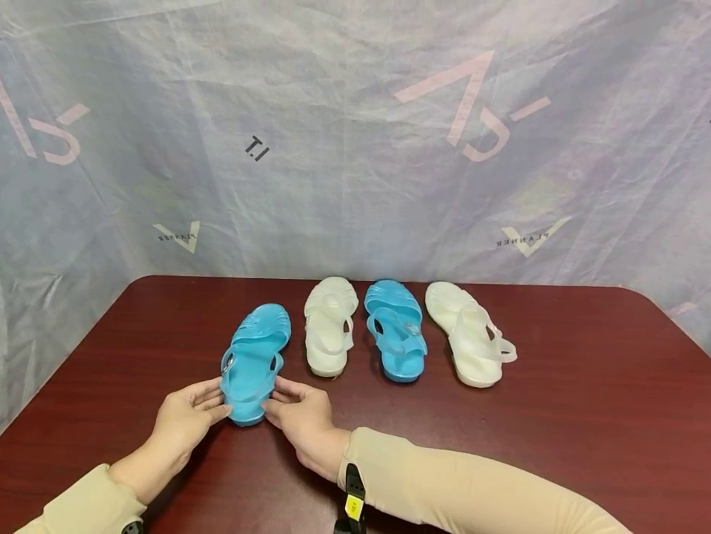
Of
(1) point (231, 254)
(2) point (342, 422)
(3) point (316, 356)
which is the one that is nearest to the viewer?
(2) point (342, 422)

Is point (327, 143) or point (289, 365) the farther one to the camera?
point (289, 365)

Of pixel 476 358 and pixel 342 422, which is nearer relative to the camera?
pixel 342 422

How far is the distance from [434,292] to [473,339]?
137mm

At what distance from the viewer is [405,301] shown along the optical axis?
627 millimetres

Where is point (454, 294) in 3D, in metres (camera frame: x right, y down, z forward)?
(0.174, 0.055, 0.649)

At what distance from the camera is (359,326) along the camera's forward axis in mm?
606

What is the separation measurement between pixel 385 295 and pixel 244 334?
0.253m

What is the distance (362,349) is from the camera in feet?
1.843

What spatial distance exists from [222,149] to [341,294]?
32.2 cm

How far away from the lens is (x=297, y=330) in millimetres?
593

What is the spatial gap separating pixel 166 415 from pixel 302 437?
0.156 metres

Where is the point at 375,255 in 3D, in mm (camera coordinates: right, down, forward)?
(35, -24, 658)

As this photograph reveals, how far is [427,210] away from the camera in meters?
0.580

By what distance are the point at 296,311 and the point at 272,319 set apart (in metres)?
0.063

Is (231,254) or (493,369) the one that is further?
(231,254)

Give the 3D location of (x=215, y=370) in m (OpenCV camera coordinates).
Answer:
(-0.218, 0.180, 0.524)

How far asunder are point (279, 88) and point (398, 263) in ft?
1.294

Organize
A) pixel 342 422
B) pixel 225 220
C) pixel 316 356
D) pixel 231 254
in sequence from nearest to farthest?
pixel 342 422
pixel 316 356
pixel 225 220
pixel 231 254

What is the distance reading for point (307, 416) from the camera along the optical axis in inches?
15.24

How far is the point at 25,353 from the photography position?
0.436m

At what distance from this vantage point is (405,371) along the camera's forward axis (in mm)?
511

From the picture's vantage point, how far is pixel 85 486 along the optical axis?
0.951 ft
